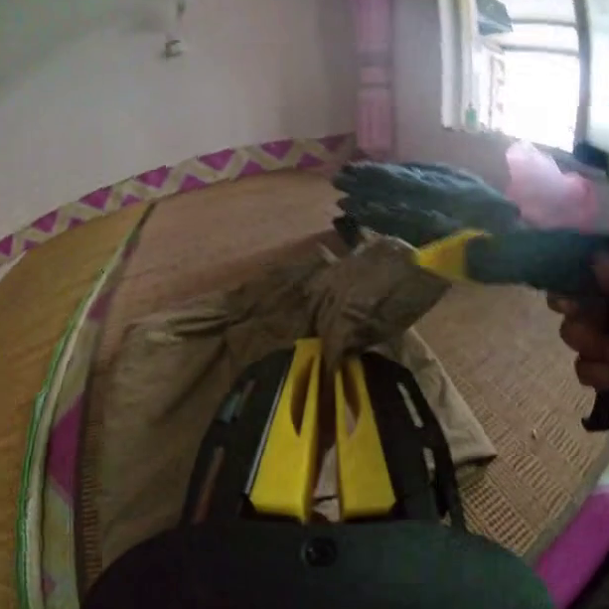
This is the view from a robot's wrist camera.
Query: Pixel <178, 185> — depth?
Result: 1.70 metres
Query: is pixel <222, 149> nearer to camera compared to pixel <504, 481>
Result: no
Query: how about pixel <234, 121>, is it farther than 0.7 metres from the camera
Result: yes
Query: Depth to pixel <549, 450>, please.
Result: 0.24 metres
